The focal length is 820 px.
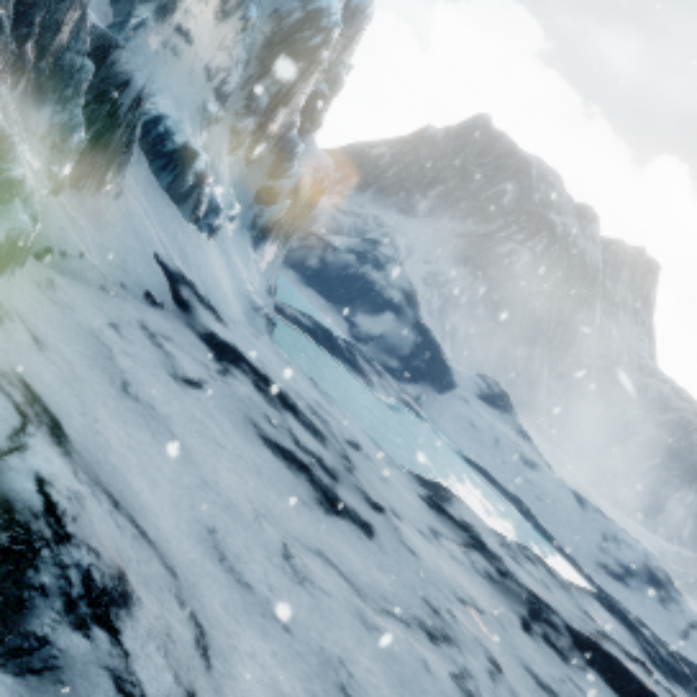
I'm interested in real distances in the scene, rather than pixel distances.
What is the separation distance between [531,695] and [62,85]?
12761 mm

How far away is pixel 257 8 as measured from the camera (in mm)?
25149

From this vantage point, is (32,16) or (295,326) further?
(295,326)

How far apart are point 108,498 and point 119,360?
13.4ft

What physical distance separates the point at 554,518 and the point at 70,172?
139ft

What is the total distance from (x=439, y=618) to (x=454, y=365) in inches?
1819

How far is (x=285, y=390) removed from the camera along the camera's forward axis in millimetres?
17070

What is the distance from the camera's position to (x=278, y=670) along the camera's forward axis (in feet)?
28.5

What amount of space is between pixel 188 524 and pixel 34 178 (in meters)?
5.78

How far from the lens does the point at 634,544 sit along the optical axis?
177 feet

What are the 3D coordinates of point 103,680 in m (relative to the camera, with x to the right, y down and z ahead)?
(-1.70, 2.19, 5.93)

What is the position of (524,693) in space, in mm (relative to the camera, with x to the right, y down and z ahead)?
(2558, 5304, 15791)

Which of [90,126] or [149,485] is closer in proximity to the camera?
[149,485]

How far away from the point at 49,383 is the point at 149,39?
15.5m

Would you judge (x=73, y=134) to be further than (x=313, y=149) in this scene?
No

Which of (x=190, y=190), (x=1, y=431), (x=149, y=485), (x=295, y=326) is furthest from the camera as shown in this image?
(x=295, y=326)

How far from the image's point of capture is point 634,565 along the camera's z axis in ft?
171

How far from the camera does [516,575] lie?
70.5 ft

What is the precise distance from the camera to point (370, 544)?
1517 centimetres

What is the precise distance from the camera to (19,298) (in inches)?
414

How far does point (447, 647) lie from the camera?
13.5 m

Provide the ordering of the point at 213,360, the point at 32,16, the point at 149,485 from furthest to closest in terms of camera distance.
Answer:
the point at 213,360
the point at 32,16
the point at 149,485

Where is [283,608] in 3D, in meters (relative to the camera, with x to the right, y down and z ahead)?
(-0.81, 2.71, 9.76)
